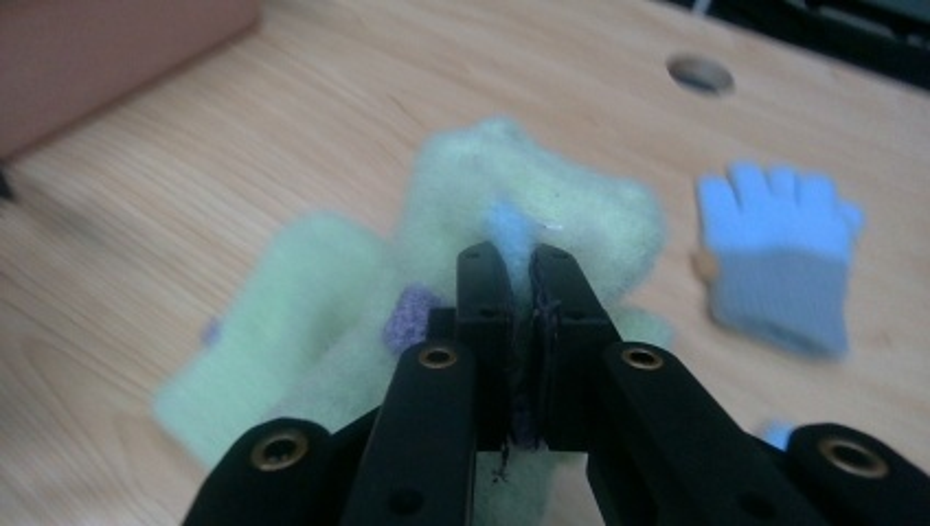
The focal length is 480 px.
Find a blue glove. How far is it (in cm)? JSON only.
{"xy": [784, 226], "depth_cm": 25.5}
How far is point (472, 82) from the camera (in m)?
0.328
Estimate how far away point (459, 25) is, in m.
0.368
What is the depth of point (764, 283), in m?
0.229
